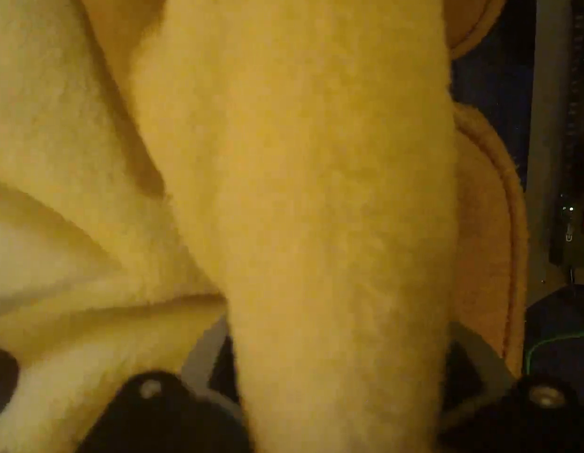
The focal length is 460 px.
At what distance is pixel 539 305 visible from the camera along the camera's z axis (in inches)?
26.41

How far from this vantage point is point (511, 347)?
16.8 centimetres

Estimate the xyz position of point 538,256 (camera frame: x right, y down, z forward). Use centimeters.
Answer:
(36.2, 4.9, 63.6)

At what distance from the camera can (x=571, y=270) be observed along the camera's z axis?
2.017 feet

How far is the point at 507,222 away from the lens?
15.9 centimetres

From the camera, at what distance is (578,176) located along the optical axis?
56.2 cm

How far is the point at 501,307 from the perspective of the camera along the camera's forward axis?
0.163 metres

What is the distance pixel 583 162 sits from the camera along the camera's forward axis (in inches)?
21.78

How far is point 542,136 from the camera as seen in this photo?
60.0 cm

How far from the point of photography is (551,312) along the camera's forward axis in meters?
0.666
